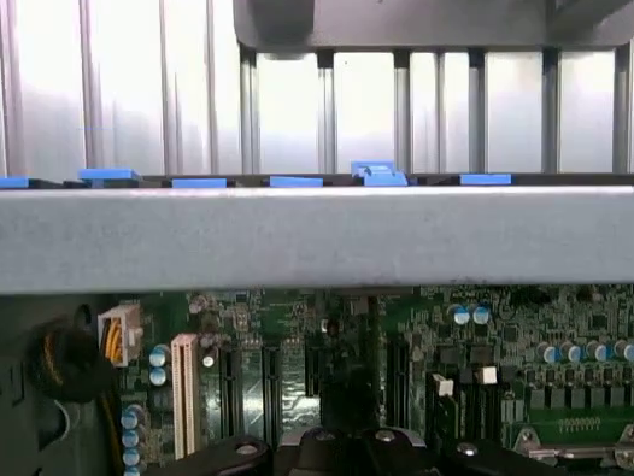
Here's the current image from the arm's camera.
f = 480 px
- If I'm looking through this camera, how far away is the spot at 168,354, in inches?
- Around 8.8 in.
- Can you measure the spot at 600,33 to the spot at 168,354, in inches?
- I'd say 10.7 in.
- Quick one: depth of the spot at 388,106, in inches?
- Looks like 9.7 in.
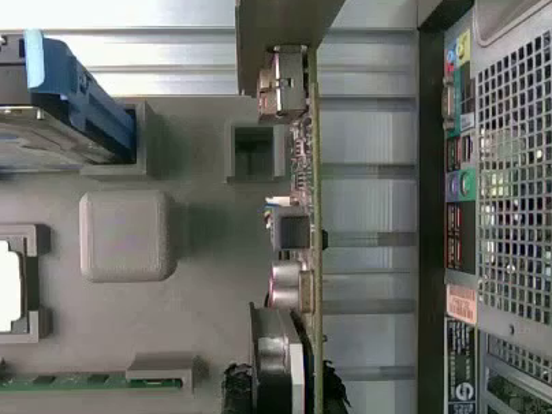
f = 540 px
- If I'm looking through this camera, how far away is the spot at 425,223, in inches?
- Around 11.9 in.
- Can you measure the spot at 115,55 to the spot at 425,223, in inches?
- I'd say 7.9 in.
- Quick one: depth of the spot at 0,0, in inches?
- Looks like 12.1 in.
